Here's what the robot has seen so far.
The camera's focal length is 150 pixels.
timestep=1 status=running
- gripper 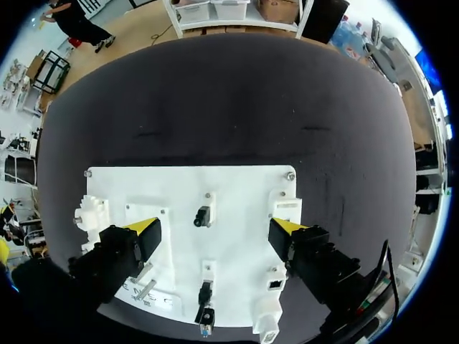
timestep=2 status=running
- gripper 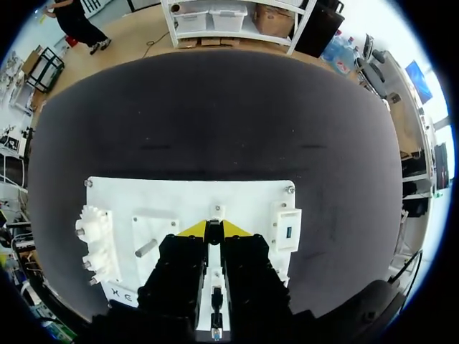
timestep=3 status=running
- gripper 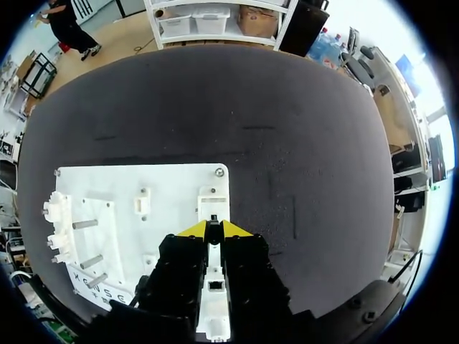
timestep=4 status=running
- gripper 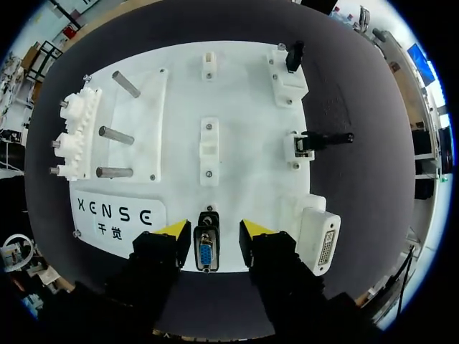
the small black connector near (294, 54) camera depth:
89 mm.
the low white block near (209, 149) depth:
126 mm.
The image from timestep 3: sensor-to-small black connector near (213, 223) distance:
110 mm.
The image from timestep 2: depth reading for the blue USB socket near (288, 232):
143 mm.
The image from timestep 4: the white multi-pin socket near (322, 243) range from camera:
70 mm.
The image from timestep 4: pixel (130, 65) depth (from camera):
136 mm.
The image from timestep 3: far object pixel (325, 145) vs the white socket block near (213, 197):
Pixel (325, 145).
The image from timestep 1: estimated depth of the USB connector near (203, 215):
116 mm.
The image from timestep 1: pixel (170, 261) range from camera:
149 mm.
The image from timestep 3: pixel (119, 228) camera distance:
143 mm.
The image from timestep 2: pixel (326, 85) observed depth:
204 mm.
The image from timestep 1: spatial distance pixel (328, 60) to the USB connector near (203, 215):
306 mm.
